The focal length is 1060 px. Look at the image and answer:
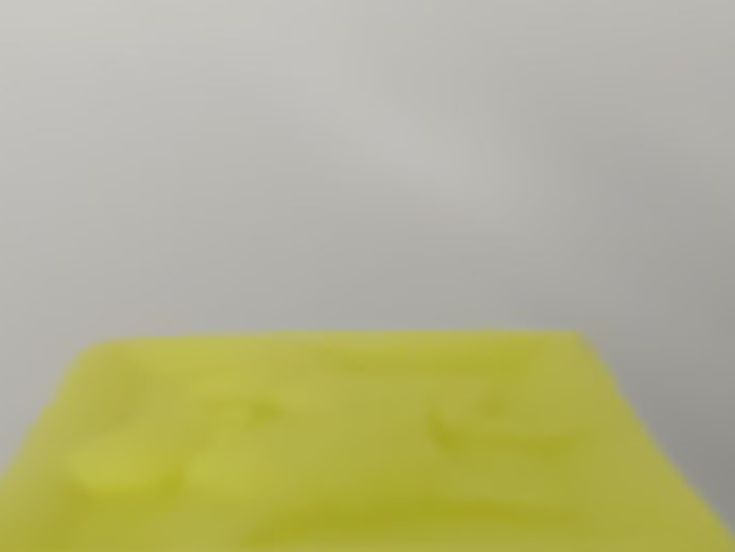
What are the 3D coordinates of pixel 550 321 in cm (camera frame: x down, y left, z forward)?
(1.3, -5.2, 30.5)

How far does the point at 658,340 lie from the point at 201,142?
141 millimetres

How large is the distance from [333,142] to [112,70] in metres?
0.063

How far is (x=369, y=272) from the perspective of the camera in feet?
0.991

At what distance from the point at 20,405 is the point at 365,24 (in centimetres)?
14.9

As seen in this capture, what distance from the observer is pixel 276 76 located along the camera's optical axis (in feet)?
0.960

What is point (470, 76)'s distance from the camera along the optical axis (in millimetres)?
292

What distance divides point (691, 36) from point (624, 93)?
0.022 metres

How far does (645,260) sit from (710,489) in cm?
7.2

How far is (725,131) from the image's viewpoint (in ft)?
0.958

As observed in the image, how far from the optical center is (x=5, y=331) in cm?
30.7

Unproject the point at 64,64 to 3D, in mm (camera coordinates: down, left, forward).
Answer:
(-57, 83, 292)

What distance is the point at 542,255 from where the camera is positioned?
0.301 meters

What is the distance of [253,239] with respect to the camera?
0.988 ft

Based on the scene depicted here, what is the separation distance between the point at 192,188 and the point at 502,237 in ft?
0.289

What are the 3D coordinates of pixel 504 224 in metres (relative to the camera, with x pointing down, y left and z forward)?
(-0.014, -0.038, 0.299)

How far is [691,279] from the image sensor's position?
0.301 meters

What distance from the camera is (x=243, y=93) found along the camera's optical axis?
29.4 centimetres
